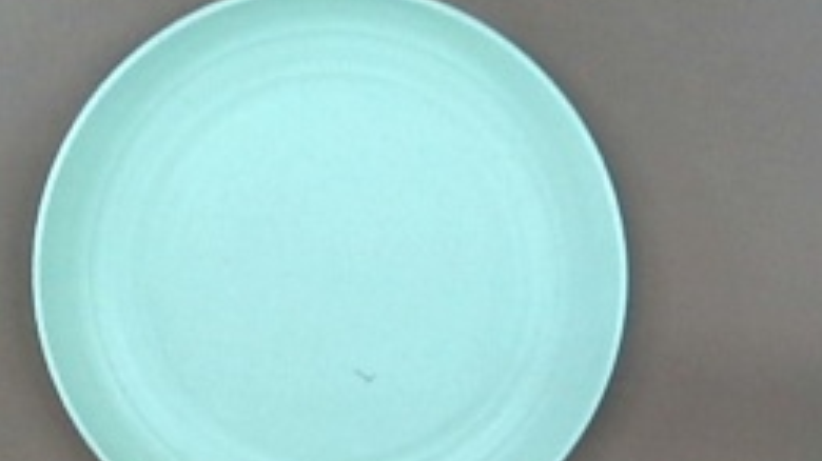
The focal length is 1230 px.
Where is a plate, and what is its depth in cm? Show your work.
Location: (333, 241)
Opposite edges: (33, 274), (624, 274)
Apparent span = 624 − 33 = 591 px
Real span ≈ 22.4 cm
Depth = focal length × real span ÷ apparent span = 1230 × 22.4 ÷ 591 = 46.6 cm
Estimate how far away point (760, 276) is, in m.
0.491
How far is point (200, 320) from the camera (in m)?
0.485
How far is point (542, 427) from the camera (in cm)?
48.9
